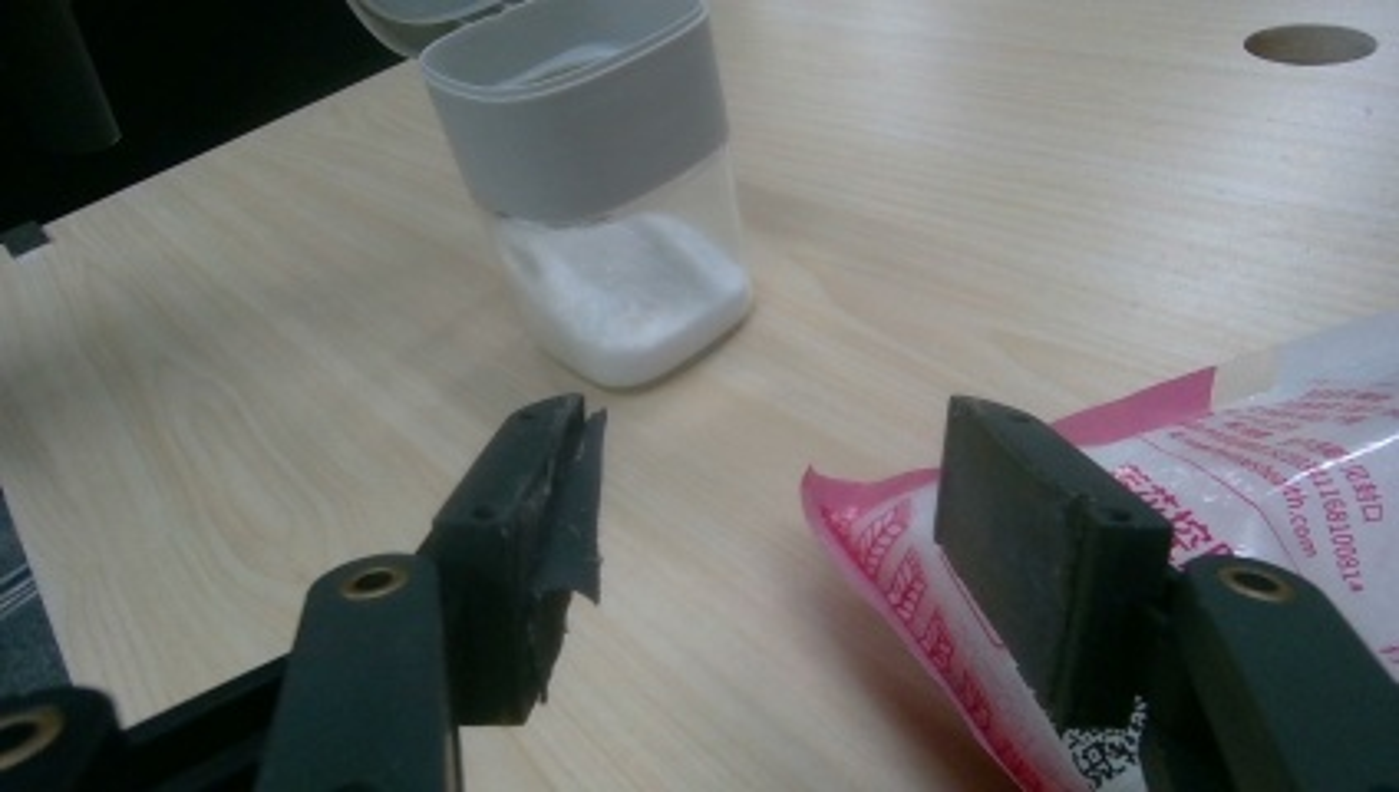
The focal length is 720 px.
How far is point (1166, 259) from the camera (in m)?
0.247
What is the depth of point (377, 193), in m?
0.405
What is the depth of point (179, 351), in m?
0.324
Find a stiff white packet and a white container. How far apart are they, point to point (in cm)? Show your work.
Stiff white packet: at (1252, 447), depth ~ 13.2 cm
White container: at (569, 80), depth ~ 17.5 cm
Gap in the image plane ~ 16.0 cm
Depth gap = 17.5 - 13.2 = 4.3 cm
Straight-line distance = sqrt(gap in the image plane**2 + depth gap**2) = sqrt(16.0**2 + 4.3**2) = 16.6 cm
